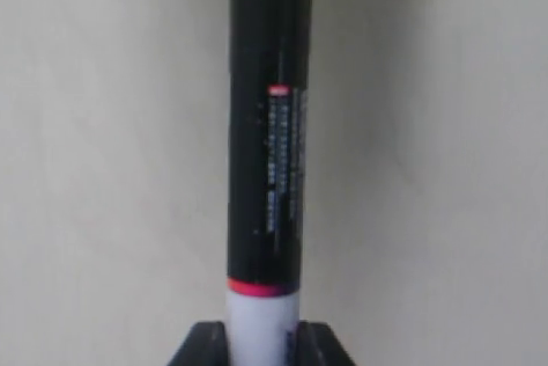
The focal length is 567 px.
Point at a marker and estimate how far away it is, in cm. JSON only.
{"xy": [268, 136], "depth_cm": 9.4}
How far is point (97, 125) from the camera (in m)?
0.165
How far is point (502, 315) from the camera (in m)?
0.143
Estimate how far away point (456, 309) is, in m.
0.146
